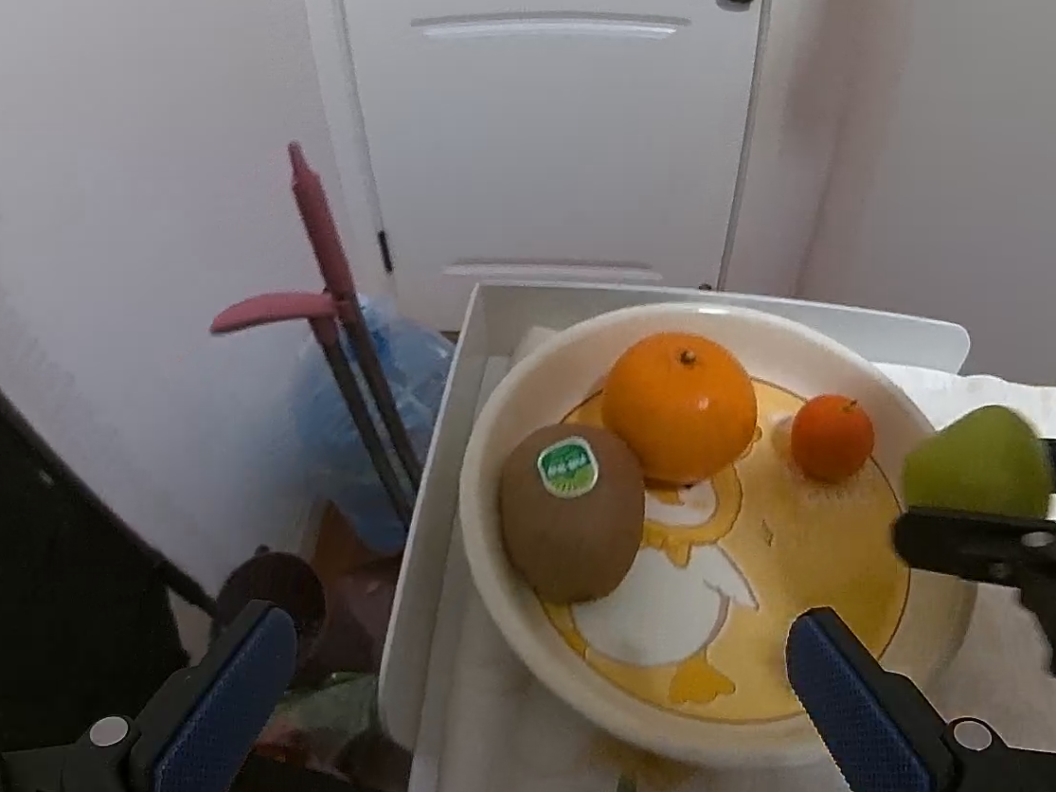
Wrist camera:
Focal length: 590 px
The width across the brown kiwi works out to 0.047 metres.
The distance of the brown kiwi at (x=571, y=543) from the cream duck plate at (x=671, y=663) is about 0.055 metres.
